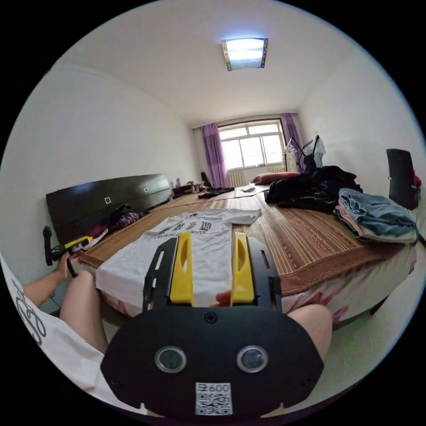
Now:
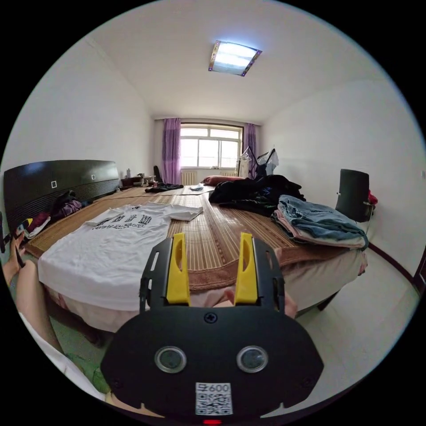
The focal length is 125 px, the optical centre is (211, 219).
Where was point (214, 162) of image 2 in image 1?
[259, 160]
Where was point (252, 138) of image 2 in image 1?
[292, 128]
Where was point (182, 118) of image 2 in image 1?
[218, 122]
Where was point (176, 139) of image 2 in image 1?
[217, 143]
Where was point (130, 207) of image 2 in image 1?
[188, 214]
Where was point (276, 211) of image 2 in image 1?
[338, 208]
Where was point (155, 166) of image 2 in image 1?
[202, 172]
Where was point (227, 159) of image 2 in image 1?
[272, 155]
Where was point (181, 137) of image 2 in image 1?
[221, 140]
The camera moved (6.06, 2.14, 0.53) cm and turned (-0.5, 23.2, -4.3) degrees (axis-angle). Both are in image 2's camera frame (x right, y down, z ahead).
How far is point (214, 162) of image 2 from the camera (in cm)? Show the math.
Same point in image 1: (259, 160)
Lens distortion: too large to triangulate
Depth: about 529.9 cm
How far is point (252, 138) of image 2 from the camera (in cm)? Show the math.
Same point in image 1: (292, 128)
Lens distortion: too large to triangulate
Depth: about 464.6 cm
